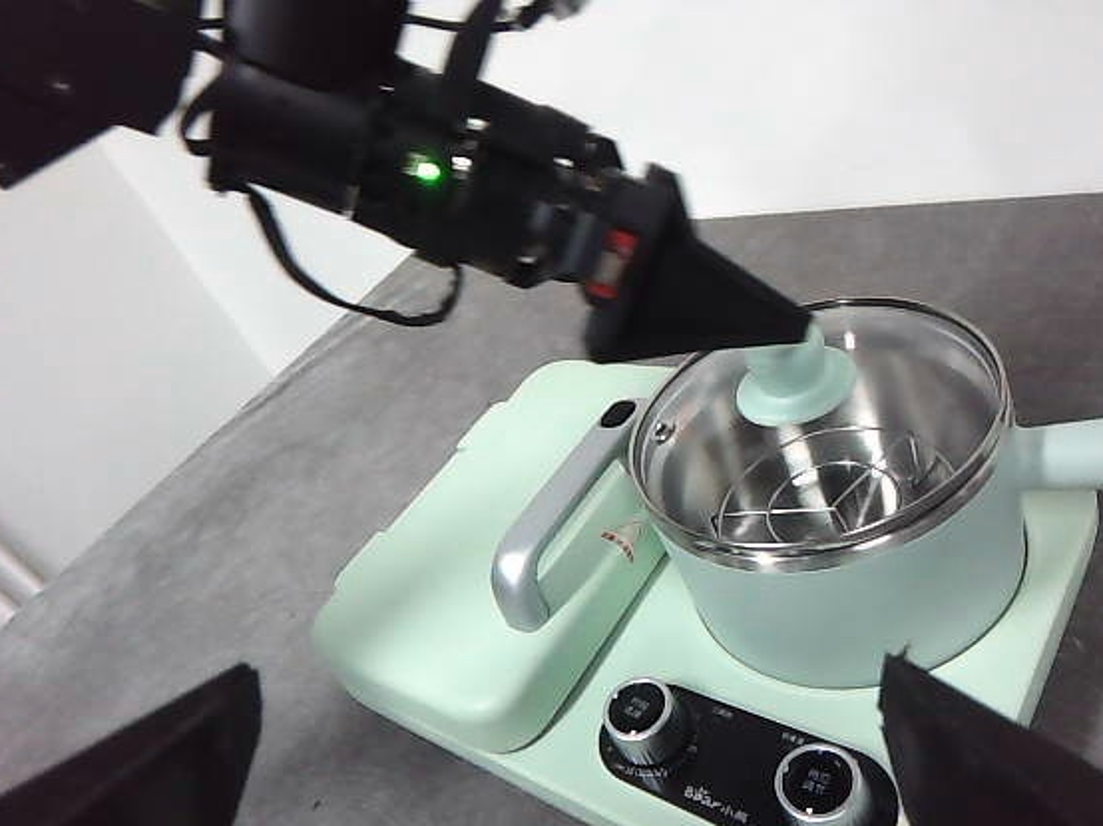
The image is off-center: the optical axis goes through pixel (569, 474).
(1) Give the 3D coordinates of the chrome handle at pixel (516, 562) relative to the camera origin, in metres, with the axis convention x forward, y right, z down.
Solution: 0.436, -0.026, 0.043
(2) Taking the camera as the origin, where is the lid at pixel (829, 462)? Express it as x, y, z in metres along x forward, y right, z down.
Solution: 0.380, 0.110, -0.005
